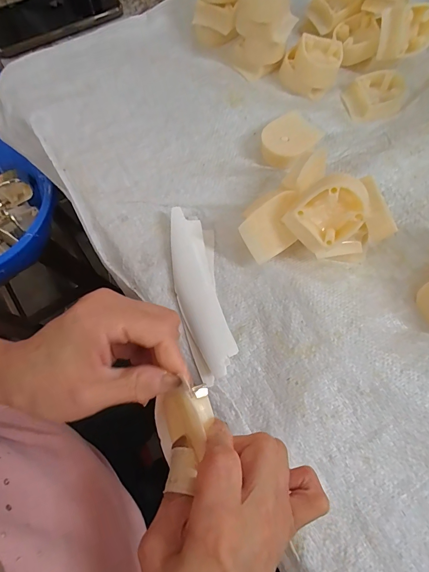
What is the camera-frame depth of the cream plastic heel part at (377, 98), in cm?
37.3
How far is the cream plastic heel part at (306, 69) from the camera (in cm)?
37.8
